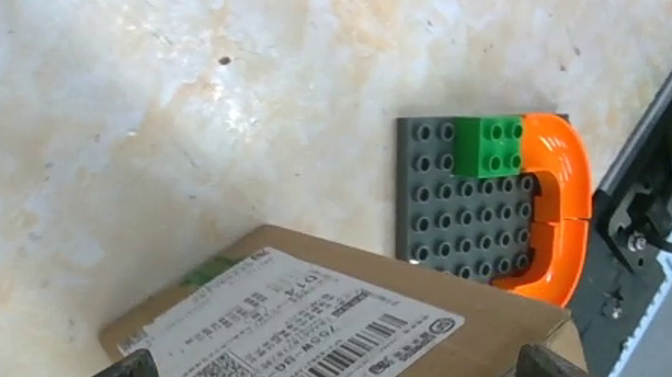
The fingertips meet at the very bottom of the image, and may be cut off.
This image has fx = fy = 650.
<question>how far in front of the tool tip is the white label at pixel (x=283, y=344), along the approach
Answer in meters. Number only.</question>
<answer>0.037</answer>
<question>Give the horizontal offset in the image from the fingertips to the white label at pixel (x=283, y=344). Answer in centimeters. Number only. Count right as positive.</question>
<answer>-1.8</answer>
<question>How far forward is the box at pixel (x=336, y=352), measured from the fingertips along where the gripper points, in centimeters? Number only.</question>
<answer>2.7</answer>
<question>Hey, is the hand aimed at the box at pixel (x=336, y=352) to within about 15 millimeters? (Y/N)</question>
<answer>N</answer>
